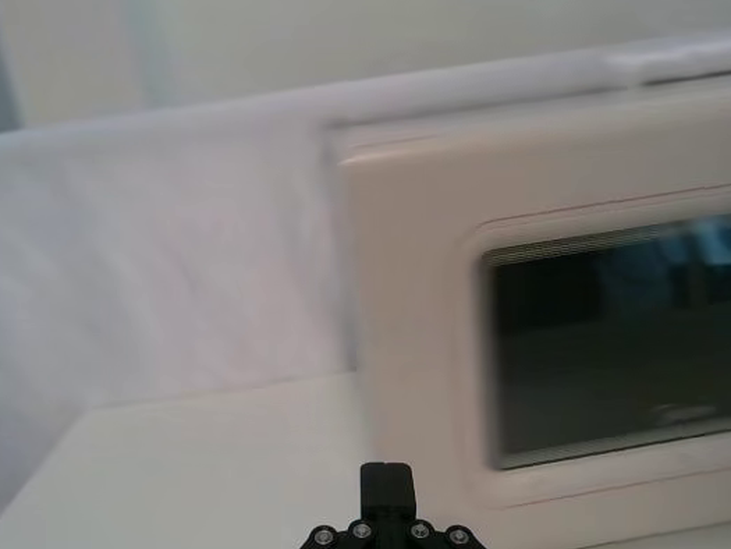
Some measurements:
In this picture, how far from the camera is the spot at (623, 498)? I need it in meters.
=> around 0.308 m
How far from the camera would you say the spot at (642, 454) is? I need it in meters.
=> around 0.303 m
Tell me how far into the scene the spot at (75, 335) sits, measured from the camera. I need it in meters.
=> around 0.557 m
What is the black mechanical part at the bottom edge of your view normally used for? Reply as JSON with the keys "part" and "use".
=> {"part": "gripper", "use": "grasping and moving objects"}
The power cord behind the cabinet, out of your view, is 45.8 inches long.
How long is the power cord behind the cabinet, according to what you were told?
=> 45.8 inches
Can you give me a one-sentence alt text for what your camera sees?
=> A slightly blurry close-up of a pale, boxy appliance with a dark glass panel, next to white fabric and a white surface.
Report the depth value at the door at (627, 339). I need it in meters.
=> around 0.287 m
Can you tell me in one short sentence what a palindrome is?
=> A palindrome is a word or phrase that reads the same forwards and backwards, such as "level".
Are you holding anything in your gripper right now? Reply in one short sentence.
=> No, I don't appear to be holding anything.
